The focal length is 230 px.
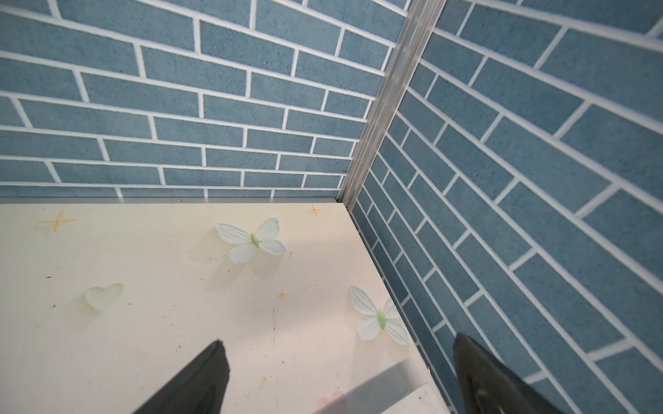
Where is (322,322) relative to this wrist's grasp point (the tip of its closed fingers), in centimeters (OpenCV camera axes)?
(-1.9, 9.6, 24.3)

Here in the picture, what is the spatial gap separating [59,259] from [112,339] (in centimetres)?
12.9

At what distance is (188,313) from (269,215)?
0.656ft

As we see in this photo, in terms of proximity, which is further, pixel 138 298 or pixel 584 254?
pixel 138 298

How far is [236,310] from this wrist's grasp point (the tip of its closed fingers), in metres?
0.263

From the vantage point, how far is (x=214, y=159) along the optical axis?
15.81 inches

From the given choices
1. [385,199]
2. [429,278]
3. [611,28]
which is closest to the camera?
[611,28]

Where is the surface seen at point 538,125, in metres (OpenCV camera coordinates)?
(0.214, -0.087, 0.244)

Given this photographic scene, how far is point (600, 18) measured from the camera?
20.2 cm

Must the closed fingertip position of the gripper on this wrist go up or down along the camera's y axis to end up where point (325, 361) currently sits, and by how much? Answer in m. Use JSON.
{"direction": "down", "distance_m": 0.128}

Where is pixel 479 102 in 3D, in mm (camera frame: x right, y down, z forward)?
(185, -133, 297)

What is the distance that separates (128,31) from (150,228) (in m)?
0.235

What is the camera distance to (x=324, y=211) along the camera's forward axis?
50.5cm

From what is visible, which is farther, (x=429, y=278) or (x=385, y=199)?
(x=385, y=199)

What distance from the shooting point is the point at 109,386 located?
0.227 m

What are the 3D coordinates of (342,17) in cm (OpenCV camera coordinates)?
(1.1, -26.3, 33.2)

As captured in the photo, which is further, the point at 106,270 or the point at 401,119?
the point at 401,119

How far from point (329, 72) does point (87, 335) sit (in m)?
0.440

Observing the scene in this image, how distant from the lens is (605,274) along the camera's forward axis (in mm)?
205

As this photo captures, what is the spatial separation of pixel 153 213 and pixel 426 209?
43.9 cm

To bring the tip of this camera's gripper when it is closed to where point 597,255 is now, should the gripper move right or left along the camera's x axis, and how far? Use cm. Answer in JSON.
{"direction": "right", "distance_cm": 23.6}

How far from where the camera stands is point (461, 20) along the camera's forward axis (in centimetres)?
31.5

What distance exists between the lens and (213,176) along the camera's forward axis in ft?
1.384

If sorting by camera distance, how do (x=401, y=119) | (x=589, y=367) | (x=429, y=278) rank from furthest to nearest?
(x=401, y=119), (x=429, y=278), (x=589, y=367)

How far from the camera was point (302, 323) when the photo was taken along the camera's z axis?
0.328 metres

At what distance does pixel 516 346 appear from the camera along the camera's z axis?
271mm

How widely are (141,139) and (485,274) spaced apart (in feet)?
1.670
